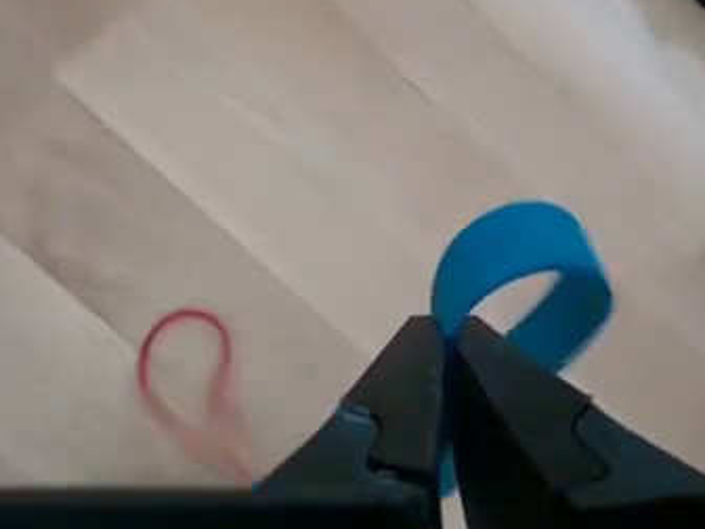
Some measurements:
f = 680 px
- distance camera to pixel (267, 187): 25 centimeters
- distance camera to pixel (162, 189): 24 centimeters
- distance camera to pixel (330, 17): 27 centimeters
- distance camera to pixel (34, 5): 24 centimeters
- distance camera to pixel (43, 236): 22 centimeters
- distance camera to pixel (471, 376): 8 centimeters
